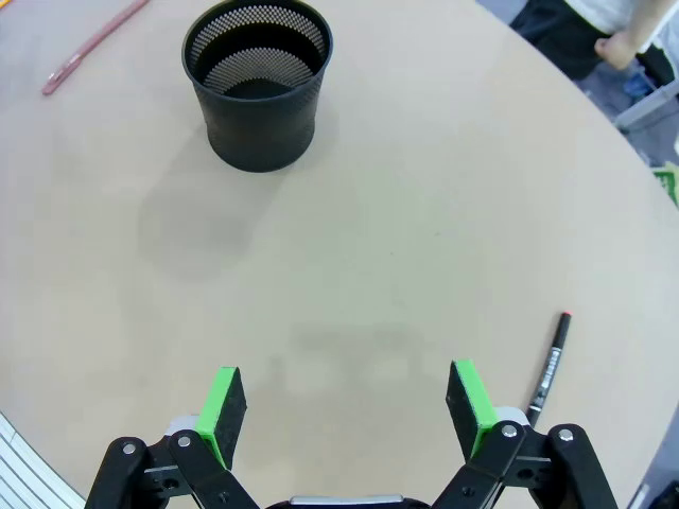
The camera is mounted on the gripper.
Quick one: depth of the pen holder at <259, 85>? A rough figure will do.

around 0.28 m

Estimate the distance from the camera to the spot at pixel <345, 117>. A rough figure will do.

around 0.29 m

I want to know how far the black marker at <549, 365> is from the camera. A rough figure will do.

around 0.28 m

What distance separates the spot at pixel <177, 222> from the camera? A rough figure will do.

around 0.26 m

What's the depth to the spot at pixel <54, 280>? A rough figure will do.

around 0.24 m

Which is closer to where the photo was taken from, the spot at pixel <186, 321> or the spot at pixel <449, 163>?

the spot at pixel <186, 321>

